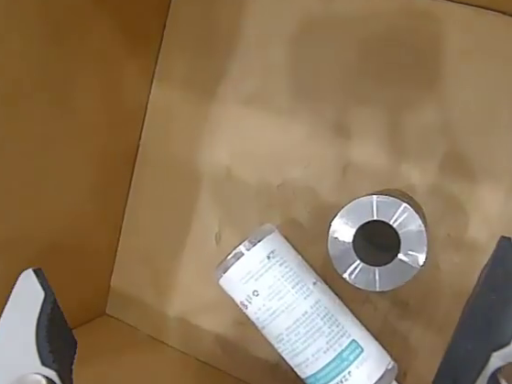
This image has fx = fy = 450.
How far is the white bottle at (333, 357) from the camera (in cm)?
20.8
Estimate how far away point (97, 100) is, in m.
0.216
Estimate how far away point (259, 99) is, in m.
0.232
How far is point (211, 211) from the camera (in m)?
0.251
